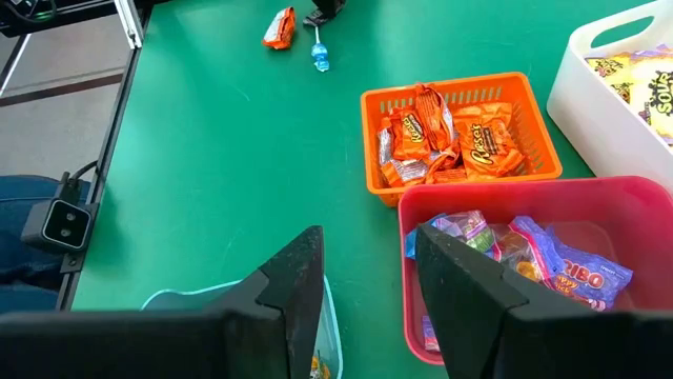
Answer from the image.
How far ahead of the fingertips, along the approach axis, is the orange bin at (503,87), in centimetres? Answer: about 23.8 centimeters
Distance, please: fingertips to the white bin at (623,148). Give it in centimetres. Answer: about 27.8 centimeters
From the gripper's perspective, how far above or below its aim is the orange bin at (503,87), in centimetres? Answer: 3.2 centimeters up
